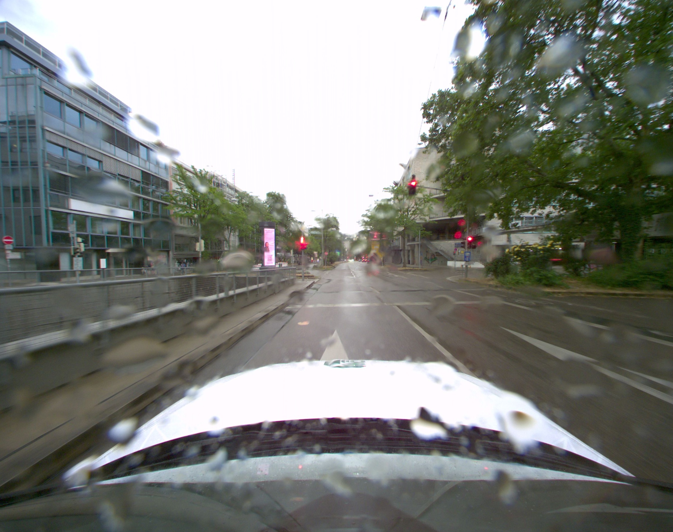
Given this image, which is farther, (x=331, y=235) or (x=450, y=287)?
(x=331, y=235)

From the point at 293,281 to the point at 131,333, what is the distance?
11.6 meters

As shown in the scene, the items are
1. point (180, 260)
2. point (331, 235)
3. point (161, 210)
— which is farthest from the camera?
point (331, 235)

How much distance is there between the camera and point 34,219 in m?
19.8

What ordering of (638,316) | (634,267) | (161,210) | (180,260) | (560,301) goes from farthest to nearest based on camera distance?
(180,260), (161,210), (634,267), (560,301), (638,316)

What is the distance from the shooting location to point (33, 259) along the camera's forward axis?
2335 cm

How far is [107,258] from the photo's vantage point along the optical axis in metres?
26.1

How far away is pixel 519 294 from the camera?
420 inches

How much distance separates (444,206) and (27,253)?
34366mm

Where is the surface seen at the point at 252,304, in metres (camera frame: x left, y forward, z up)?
(3.00, 8.50, -1.32)

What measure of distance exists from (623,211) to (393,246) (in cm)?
6716

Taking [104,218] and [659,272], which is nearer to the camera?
[659,272]

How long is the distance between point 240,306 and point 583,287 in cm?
1419

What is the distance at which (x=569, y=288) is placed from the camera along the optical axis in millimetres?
11047

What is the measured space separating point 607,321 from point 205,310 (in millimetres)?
9342

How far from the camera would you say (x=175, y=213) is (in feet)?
118

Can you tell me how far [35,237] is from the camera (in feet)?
64.9

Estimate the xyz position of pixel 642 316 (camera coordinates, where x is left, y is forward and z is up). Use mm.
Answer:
(-7581, 6338, -1284)

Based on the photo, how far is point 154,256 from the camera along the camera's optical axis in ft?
104

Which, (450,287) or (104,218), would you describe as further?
(104,218)

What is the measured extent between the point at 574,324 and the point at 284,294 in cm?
947

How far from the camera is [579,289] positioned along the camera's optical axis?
10.4 m

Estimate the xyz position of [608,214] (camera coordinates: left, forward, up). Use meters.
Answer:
(-16.69, 15.71, 3.09)
